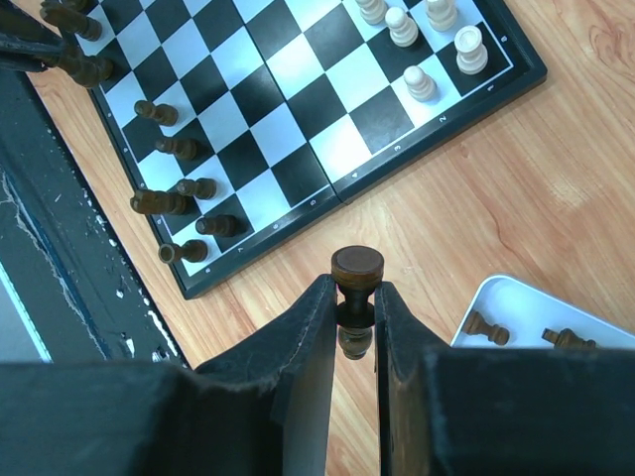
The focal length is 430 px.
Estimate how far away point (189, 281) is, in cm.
30.9
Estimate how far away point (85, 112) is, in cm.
35.6
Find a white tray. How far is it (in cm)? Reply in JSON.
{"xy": [515, 306], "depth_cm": 25.6}
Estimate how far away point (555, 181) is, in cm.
24.9
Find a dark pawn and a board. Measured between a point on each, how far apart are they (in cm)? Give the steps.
Dark pawn: at (162, 113), depth ~ 30.1 cm
Board: at (276, 71), depth ~ 28.3 cm
Gap across the image ~ 8.8 cm
Depth gap = 30.1 - 28.3 = 1.8 cm
Total distance = sqrt(gap across the image**2 + depth gap**2) = sqrt(8.8**2 + 1.8**2) = 9.0 cm
